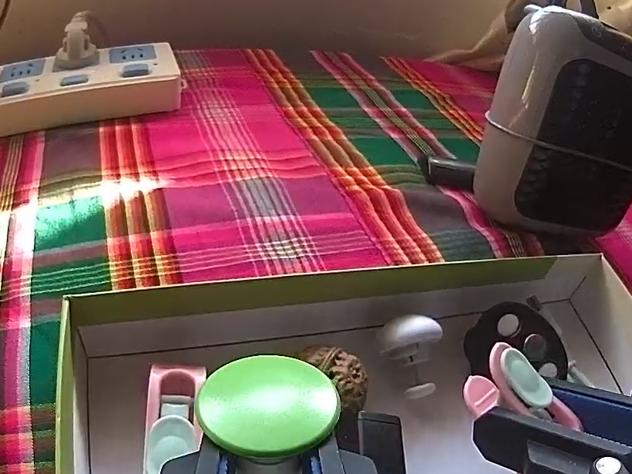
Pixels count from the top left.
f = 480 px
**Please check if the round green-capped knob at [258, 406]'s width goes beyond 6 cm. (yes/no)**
No.

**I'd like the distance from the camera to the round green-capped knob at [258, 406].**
It's 10.6 cm away.

